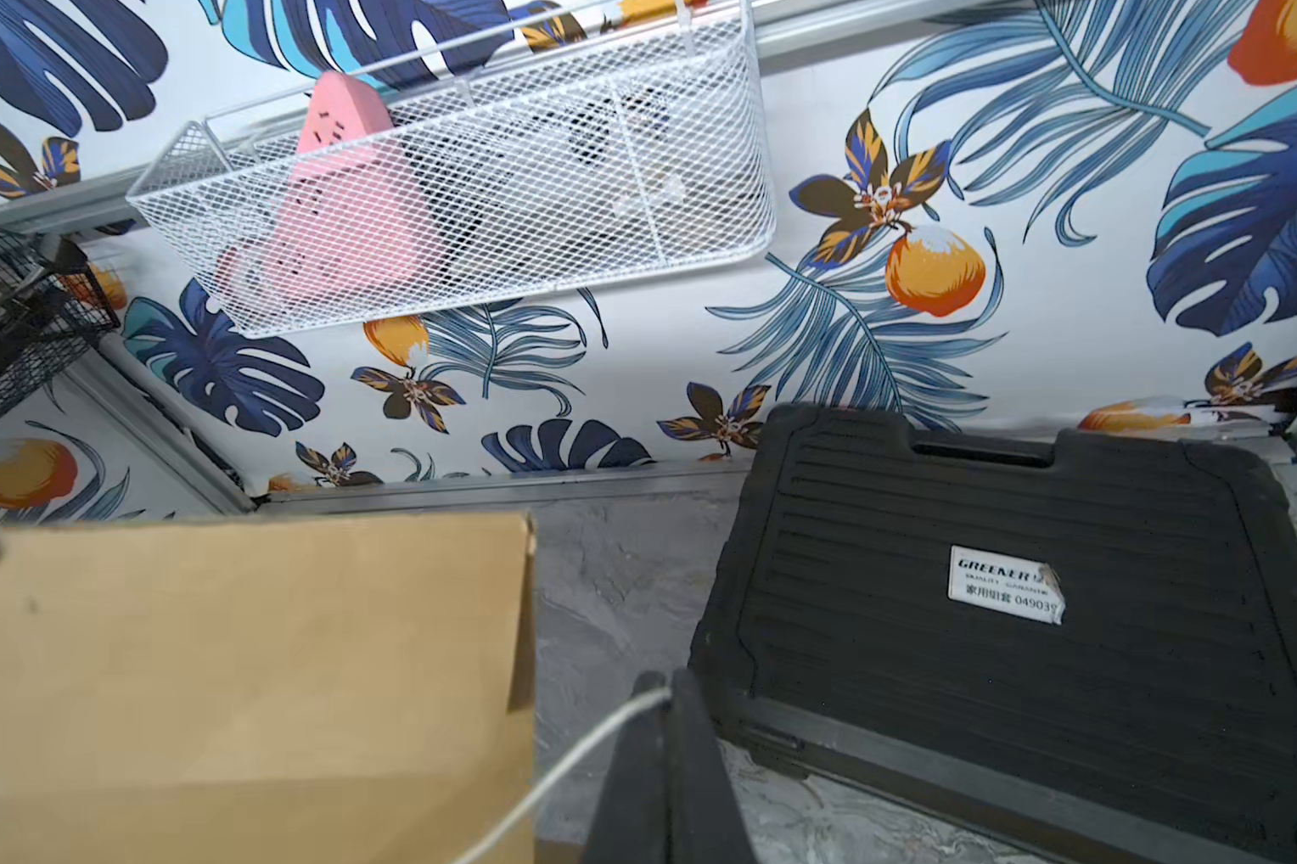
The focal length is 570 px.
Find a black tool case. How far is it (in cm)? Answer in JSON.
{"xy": [1156, 739], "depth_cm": 31.6}
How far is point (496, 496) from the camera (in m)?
0.689
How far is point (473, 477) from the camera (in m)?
0.721
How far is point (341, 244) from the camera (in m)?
0.352
